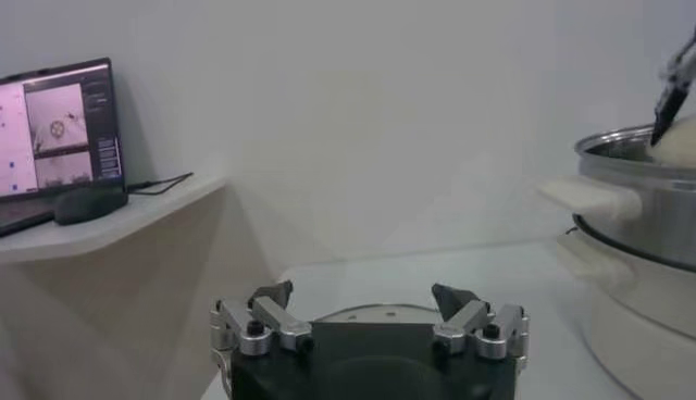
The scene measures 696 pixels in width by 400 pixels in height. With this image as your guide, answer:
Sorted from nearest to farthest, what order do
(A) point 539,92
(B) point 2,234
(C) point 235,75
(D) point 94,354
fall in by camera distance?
1. (B) point 2,234
2. (A) point 539,92
3. (C) point 235,75
4. (D) point 94,354

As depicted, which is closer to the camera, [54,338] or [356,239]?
[356,239]

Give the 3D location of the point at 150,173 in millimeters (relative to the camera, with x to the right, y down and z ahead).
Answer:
(-414, -58, 738)

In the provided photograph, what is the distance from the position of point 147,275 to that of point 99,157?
27.8 cm

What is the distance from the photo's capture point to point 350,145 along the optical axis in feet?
2.163

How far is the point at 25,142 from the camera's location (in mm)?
705

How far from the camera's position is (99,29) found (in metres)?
0.681

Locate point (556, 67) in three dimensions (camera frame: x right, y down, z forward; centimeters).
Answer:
(33.7, -21.8, 57.9)

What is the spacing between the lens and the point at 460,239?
66.9cm

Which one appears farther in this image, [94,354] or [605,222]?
[94,354]

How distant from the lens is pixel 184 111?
2.278 feet

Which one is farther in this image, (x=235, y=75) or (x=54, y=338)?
(x=54, y=338)

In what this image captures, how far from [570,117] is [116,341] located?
1.075 metres

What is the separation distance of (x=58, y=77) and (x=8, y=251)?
46.3 centimetres

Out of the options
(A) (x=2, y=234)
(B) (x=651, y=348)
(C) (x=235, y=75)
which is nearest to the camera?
(B) (x=651, y=348)

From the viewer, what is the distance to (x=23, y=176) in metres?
0.706

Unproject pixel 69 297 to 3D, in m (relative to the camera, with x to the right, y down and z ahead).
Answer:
(-0.668, 0.228, 0.842)

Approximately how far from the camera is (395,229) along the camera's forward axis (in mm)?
685

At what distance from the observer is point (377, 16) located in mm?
599

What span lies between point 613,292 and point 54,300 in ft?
3.590

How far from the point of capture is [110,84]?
0.669 metres

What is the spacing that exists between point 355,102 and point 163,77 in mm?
376

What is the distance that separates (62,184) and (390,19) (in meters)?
0.691
